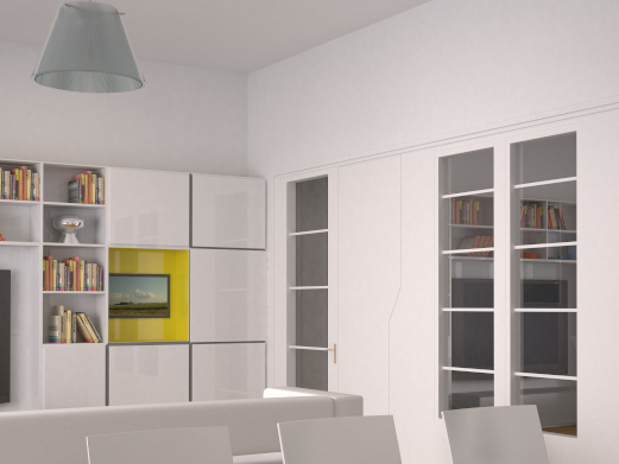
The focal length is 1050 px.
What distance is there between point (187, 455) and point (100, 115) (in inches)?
249

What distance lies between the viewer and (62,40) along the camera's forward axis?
4322 millimetres

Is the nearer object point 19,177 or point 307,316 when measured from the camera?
point 19,177

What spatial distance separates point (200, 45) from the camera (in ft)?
29.5

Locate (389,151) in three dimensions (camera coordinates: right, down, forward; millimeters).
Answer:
(598, -602, 7904)

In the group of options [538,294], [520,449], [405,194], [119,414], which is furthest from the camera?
[405,194]

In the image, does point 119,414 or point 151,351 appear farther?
point 151,351

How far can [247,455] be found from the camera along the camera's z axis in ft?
18.4

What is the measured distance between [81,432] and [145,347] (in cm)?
422

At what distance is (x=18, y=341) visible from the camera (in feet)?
28.6

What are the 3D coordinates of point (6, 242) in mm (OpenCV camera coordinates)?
(-2372, 90, 8446)

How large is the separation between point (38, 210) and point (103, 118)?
44.0 inches

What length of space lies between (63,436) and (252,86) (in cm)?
575

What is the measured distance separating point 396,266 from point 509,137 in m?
1.50

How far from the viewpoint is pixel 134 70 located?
4.40 metres

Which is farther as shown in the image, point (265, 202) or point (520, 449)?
point (265, 202)

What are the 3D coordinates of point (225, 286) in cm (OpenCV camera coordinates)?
(-74, 49, 935)

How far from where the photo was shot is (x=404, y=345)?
7689mm

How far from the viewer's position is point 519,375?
6647mm

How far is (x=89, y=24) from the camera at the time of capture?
4.34m

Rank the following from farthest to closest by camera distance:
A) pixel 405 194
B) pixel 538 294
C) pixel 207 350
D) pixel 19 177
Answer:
1. pixel 207 350
2. pixel 19 177
3. pixel 405 194
4. pixel 538 294

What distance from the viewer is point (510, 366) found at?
21.9ft

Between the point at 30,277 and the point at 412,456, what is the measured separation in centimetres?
350
